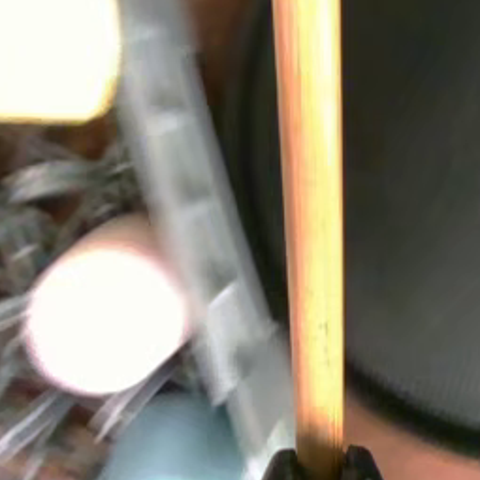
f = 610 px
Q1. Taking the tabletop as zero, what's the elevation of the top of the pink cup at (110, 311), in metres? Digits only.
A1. 0.108

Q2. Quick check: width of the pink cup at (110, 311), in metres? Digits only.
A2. 0.065

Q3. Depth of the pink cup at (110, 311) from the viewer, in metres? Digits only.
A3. 0.244

